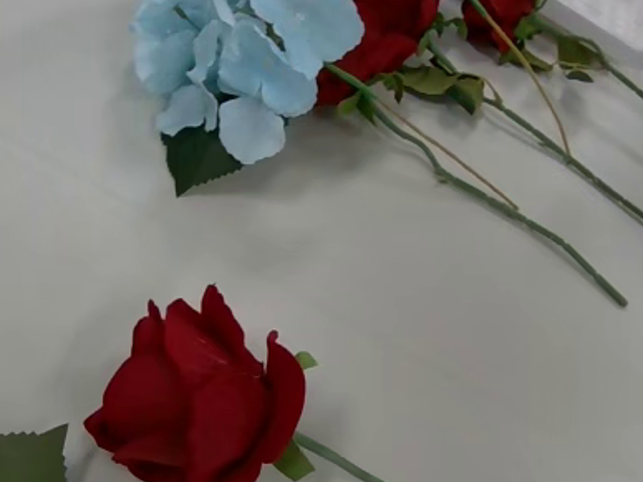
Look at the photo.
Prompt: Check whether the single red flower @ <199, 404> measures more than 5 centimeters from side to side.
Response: Yes.

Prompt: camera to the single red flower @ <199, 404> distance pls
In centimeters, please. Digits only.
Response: 24

